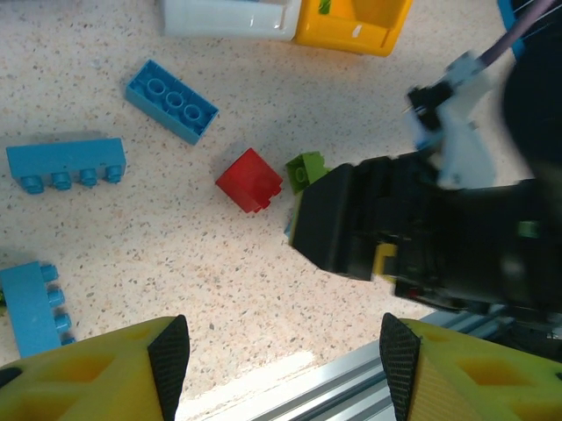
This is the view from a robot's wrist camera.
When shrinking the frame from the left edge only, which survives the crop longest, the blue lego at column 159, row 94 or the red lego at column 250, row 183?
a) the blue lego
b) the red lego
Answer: b) the red lego
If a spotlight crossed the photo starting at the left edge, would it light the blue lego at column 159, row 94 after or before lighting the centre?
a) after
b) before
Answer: b) before
